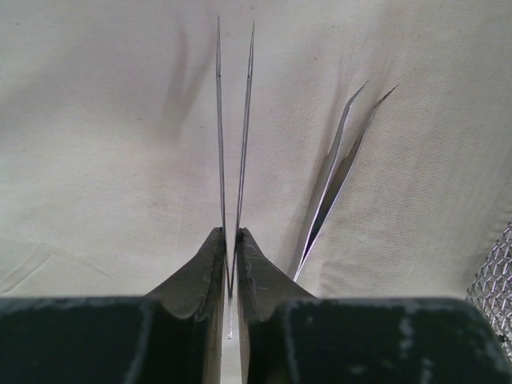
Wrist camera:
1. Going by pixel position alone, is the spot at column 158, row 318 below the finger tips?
Yes.
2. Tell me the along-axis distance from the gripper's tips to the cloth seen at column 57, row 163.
Something like 4.6 cm.
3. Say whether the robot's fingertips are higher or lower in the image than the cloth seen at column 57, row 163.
The robot's fingertips are lower in the image.
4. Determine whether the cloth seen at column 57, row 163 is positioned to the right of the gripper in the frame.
no
